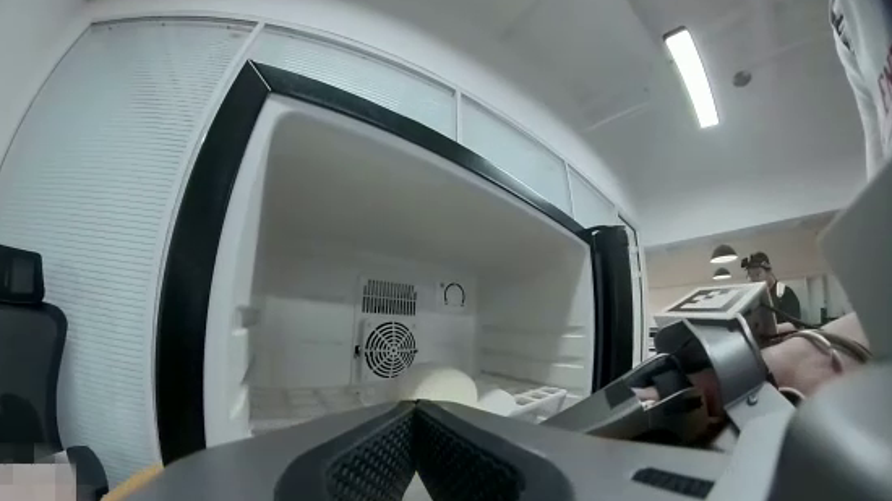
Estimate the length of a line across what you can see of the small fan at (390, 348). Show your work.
Physical size ≈ 7.7 cm
Endpoints: (368, 365), (412, 332)
Size in the image = √((412 − 368)² + (365 − 332)²) = 55 px
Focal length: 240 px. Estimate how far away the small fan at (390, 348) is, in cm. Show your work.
Depth = focal length × physical size ÷ size in the image = 240 × 7.7 ÷ 55 = 33.6 cm
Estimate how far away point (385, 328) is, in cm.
32.4
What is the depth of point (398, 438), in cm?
8.9
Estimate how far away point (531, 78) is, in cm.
164.9
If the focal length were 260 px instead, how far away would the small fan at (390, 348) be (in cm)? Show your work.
Depth = focal length × physical size ÷ size in the image = 260 × 7.7 ÷ 55 = 36.4 cm
